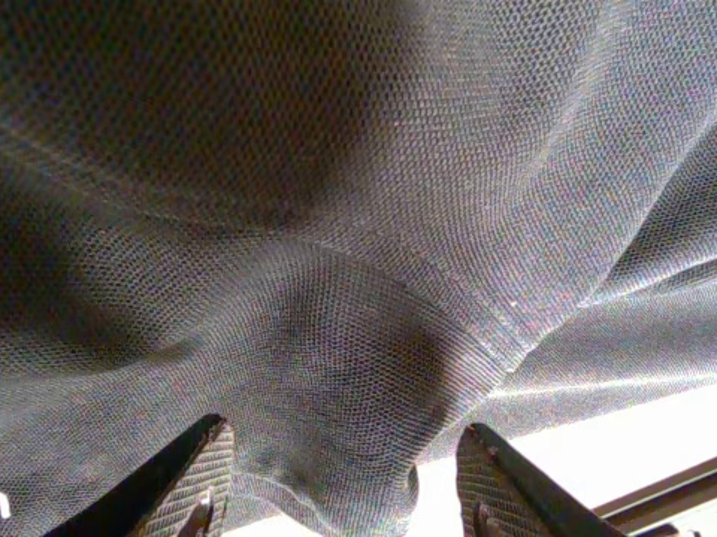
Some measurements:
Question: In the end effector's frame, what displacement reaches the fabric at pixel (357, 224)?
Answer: 0.2 centimetres to the right, then 4.5 centimetres up, then 0.2 centimetres forward

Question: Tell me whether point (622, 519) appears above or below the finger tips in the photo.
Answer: below

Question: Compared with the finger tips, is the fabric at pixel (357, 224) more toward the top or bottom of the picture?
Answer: top

